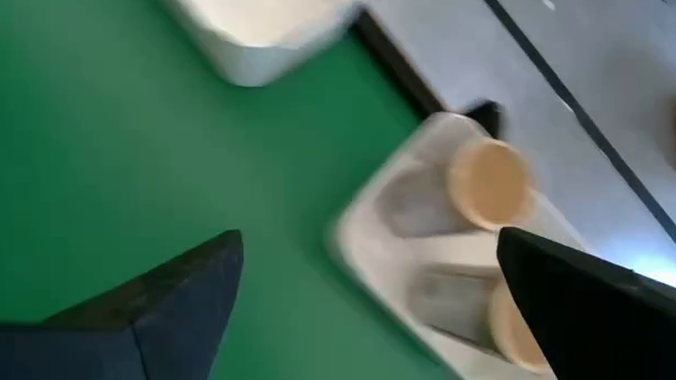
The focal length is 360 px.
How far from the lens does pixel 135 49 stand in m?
0.285

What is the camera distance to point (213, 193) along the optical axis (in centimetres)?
28.6

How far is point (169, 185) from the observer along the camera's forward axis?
277 mm

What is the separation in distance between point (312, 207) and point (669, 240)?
41.8 cm

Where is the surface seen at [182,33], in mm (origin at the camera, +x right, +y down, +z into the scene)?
(-131, -131, 298)

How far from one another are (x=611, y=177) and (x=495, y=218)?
0.281 meters

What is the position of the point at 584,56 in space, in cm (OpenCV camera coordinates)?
(29.2, -15.9, 42.9)

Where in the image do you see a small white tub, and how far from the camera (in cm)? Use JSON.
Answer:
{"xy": [406, 255], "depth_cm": 32.6}

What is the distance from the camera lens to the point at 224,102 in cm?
30.0

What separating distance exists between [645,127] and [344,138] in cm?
38.2

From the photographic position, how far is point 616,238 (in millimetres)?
394

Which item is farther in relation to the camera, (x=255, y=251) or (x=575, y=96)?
(x=575, y=96)

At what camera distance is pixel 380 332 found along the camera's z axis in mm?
309

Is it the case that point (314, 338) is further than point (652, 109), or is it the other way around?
point (652, 109)

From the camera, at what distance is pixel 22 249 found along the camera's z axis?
0.243 meters

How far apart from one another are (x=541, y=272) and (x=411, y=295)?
9.52 inches

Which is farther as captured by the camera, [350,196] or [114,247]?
[350,196]

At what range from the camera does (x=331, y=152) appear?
12.67 inches
